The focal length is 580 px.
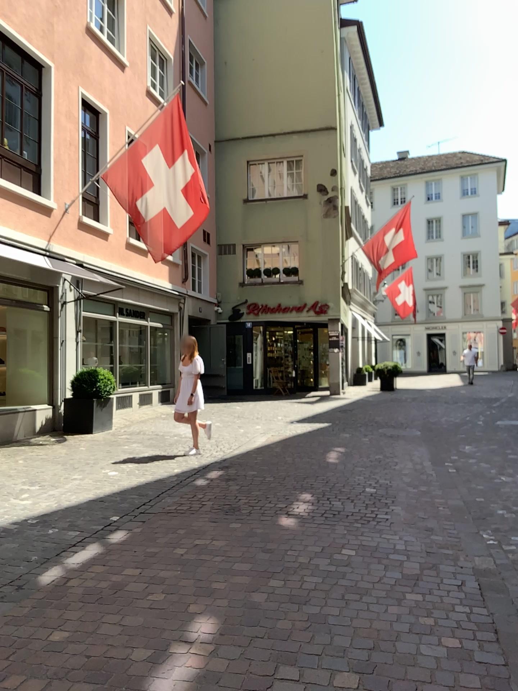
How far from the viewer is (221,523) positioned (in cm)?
460

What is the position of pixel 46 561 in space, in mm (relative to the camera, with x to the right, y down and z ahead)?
(-1455, 1479, 3943)

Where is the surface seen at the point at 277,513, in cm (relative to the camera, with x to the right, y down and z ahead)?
(15, 139, 477)

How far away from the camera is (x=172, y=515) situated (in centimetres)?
488

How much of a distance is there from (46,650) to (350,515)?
258 centimetres

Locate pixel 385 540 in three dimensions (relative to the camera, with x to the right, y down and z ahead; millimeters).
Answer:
(897, 1401, 4145)

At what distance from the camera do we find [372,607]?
316 centimetres

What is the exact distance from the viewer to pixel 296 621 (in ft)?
9.74

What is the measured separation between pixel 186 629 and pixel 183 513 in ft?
6.82

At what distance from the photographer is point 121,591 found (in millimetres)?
3389

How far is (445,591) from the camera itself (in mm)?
3395

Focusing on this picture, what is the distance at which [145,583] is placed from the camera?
3.51 m

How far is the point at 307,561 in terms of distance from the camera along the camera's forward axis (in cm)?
380

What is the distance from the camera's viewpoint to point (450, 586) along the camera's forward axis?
11.4ft
